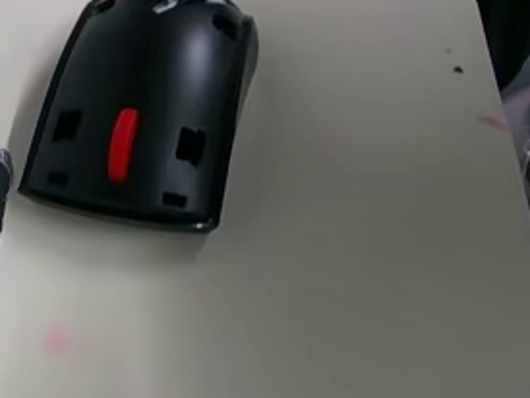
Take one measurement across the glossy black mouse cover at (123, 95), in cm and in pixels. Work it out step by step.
Actual span ≈ 5.8 cm
Edge pixels: (53, 79), (237, 121)
Apparent span = √((237 - 53)² + (121 - 79)²) = 189 px
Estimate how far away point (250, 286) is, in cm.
20.7
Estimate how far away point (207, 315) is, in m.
0.20
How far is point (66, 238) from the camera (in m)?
0.22
